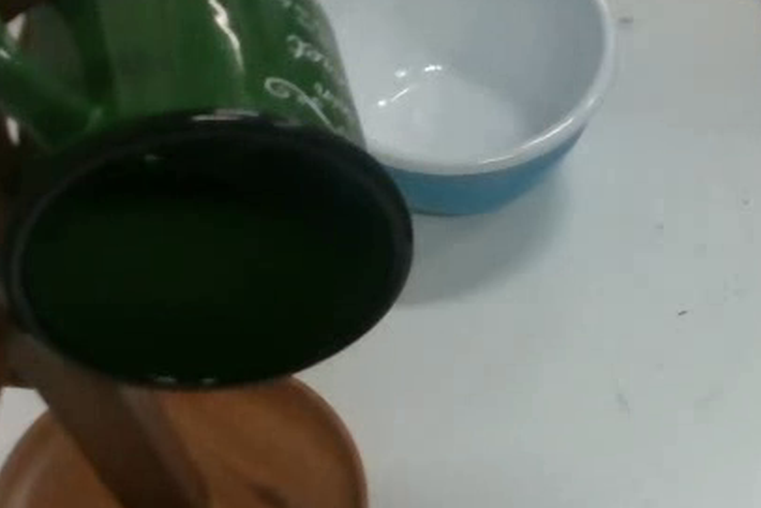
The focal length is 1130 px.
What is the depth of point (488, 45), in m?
0.57
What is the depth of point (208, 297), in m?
0.29
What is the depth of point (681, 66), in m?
0.60
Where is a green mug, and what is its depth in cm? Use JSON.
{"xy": [208, 235], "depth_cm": 29.5}
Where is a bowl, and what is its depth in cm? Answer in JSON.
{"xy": [475, 45], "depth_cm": 57.6}
